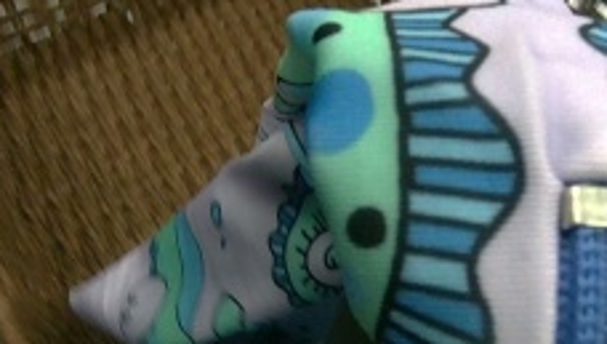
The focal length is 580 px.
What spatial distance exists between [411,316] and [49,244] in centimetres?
28.4

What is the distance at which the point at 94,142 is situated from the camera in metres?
0.35

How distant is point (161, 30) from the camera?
0.39m

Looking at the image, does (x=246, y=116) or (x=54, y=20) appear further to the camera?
(x=54, y=20)

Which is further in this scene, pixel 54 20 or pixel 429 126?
pixel 54 20

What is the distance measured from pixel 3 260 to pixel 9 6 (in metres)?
0.22

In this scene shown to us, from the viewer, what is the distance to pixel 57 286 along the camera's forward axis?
0.28 m

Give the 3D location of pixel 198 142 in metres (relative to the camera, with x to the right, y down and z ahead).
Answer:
(-0.057, -0.017, 0.343)

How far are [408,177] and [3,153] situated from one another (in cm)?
33.1

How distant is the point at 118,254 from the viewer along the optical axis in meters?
0.30

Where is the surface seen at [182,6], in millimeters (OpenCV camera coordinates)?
(-78, -110, 406)

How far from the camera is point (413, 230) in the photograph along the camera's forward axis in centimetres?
6.1

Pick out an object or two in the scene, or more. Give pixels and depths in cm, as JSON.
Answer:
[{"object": "patterned pouch", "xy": [483, 201], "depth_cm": 6.0}]

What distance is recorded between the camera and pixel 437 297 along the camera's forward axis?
5.9 cm

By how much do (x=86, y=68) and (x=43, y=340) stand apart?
23.4 centimetres

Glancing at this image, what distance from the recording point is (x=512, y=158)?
0.197 feet

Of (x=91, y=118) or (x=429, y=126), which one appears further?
(x=91, y=118)

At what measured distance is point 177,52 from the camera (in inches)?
15.09
